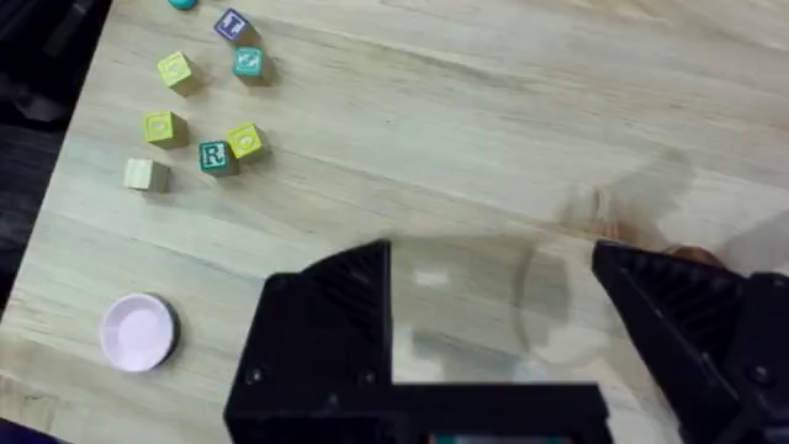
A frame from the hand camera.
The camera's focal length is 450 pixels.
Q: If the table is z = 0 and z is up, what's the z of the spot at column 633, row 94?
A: ~0.0 cm.
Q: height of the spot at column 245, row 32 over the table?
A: ~2.6 cm.
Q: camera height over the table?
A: ~46.4 cm.
